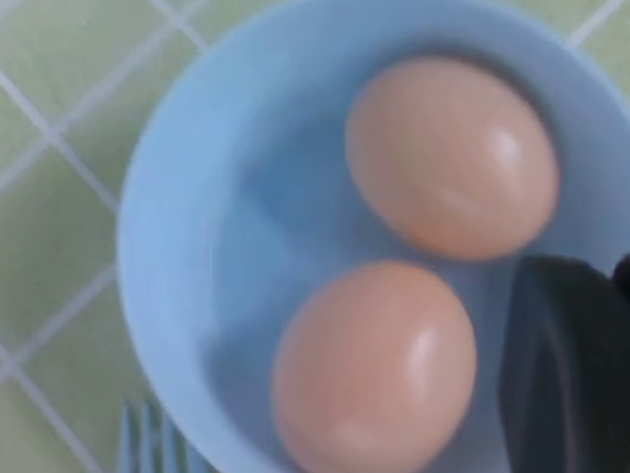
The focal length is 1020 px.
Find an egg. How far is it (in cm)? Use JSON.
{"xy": [451, 156], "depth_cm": 23.9}
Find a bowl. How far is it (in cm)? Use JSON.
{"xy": [176, 206], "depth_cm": 26.3}
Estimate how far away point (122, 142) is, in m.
0.297
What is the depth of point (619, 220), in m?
0.235
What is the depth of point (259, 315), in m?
0.275
